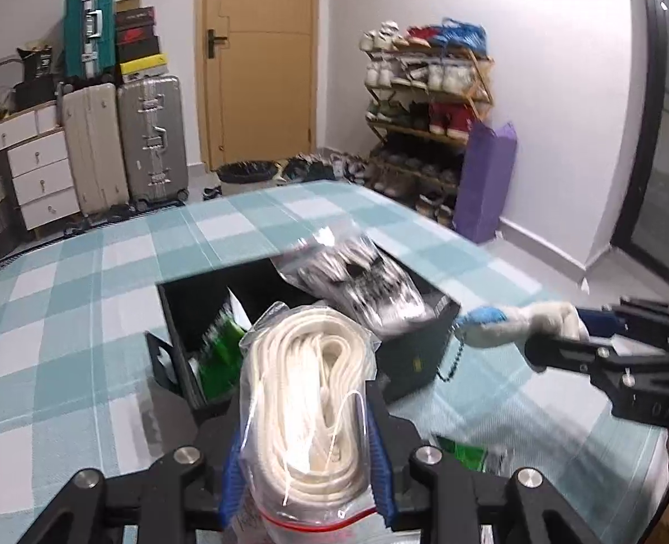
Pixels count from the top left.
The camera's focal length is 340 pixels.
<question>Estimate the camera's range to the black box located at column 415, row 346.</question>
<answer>21.2 cm</answer>
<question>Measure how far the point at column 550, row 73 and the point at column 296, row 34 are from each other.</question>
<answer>183.6 cm</answer>
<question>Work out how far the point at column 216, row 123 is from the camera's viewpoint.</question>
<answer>216.9 cm</answer>
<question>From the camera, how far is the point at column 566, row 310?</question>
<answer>17.6 cm</answer>
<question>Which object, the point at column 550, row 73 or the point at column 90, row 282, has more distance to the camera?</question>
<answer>the point at column 550, row 73</answer>
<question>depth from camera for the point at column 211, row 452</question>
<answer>7.3 cm</answer>
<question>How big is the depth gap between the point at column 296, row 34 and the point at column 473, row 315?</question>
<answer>197.3 cm</answer>
